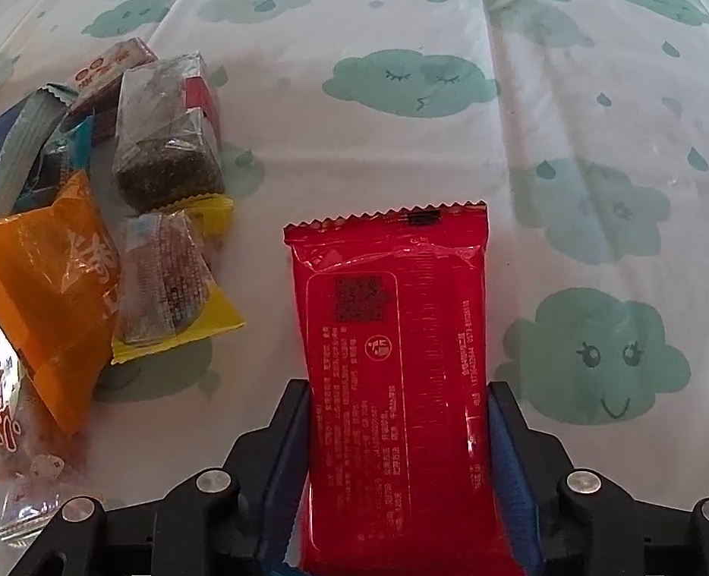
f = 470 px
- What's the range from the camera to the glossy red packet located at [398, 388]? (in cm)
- 11.3 centimetres
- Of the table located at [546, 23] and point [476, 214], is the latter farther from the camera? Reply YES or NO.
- NO
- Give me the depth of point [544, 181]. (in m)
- 0.156 metres
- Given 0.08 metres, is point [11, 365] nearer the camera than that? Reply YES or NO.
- NO
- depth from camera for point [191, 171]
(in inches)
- 5.8 inches
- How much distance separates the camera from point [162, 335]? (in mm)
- 123 millimetres
